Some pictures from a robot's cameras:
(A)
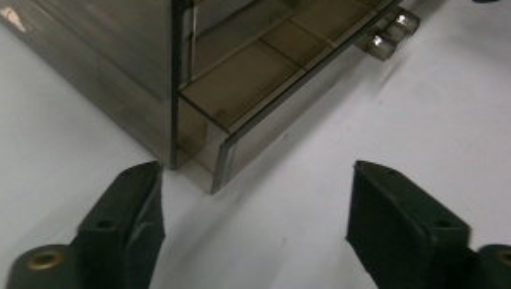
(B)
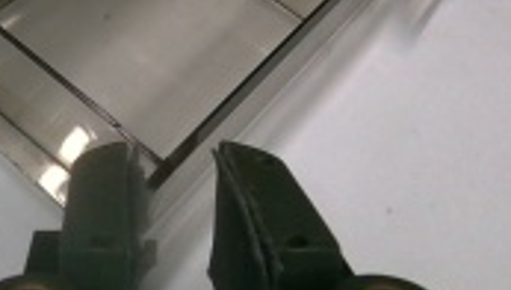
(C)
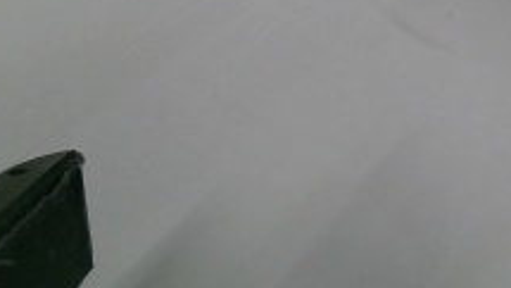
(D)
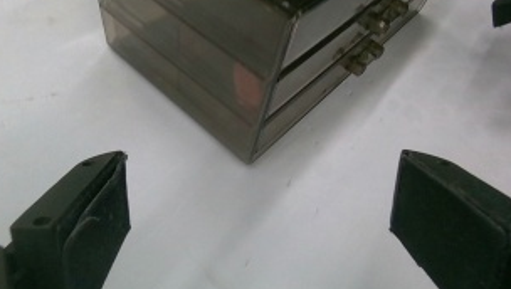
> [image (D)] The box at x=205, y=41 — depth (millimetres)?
The depth is 172 mm.
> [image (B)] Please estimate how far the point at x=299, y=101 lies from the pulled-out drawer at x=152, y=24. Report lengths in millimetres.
40 mm
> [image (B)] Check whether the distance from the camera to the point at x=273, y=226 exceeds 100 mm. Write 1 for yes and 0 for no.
0
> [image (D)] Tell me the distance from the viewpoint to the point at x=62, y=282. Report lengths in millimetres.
It's 62 mm away.
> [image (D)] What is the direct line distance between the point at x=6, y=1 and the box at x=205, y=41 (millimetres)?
approx 189 mm
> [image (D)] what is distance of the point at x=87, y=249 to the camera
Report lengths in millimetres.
Around 72 mm.
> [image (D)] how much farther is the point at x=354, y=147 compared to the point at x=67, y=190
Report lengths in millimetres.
by 168 mm
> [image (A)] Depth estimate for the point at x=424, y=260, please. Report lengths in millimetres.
Roughly 70 mm from the viewpoint.
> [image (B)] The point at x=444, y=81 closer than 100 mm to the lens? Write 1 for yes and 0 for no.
0
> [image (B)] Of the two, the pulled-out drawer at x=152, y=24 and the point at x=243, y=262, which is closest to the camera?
I'd say the point at x=243, y=262.
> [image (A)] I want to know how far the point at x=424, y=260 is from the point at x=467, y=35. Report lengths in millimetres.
Straight line: 199 mm.
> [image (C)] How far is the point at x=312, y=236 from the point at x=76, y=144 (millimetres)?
Just about 67 mm.
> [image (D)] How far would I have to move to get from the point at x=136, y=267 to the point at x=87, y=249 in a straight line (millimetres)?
Looks like 112 mm.
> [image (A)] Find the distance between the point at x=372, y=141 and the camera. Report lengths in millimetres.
Depth: 166 mm.
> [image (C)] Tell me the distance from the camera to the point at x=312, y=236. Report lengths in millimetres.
I'd say 132 mm.
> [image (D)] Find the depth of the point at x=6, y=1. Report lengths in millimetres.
Looks like 254 mm.
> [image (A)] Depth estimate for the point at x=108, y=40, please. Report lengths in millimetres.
Around 107 mm.
